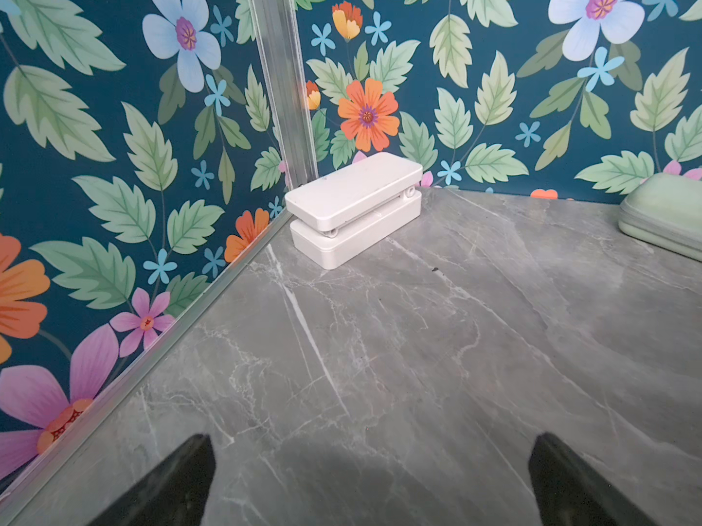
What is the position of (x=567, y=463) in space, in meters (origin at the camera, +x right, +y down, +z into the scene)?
(0.047, 0.041, 0.067)

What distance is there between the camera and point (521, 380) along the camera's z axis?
20.4 cm

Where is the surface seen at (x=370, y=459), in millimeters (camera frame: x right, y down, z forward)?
(11, 102, 180)

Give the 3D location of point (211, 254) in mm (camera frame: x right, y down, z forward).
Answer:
(-159, -9, 390)

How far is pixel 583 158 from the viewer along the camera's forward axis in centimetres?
37.4

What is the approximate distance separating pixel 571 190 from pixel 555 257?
6.22 inches

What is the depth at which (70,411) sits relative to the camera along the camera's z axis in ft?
0.895

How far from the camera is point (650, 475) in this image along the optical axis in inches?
6.16

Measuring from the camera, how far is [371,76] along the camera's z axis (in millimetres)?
415

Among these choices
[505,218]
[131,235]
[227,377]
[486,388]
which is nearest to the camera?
[486,388]

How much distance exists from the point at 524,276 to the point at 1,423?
0.399m

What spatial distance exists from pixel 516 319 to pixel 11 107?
36.7 centimetres

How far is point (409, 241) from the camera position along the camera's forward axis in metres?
0.335

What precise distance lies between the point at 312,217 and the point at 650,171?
15.47 inches

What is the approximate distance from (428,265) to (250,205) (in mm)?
258

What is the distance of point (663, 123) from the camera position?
330 mm

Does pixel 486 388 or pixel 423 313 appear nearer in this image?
pixel 486 388

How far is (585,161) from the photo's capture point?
0.375m

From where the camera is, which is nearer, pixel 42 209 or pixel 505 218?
pixel 42 209

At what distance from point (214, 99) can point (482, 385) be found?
1.214ft

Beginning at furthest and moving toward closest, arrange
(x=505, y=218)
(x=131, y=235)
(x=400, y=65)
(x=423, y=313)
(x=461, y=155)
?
(x=461, y=155), (x=400, y=65), (x=505, y=218), (x=131, y=235), (x=423, y=313)

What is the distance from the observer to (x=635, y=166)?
358mm

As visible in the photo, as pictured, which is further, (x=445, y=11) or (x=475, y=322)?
(x=445, y=11)
